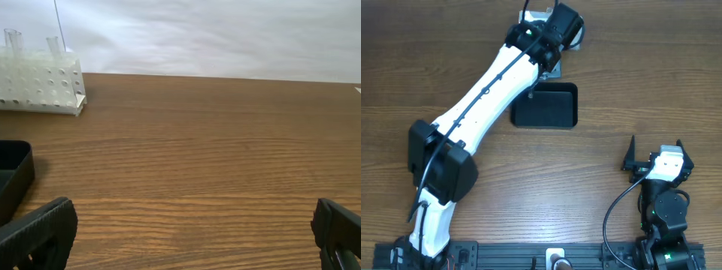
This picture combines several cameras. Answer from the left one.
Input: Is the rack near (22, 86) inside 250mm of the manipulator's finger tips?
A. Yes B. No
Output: B.
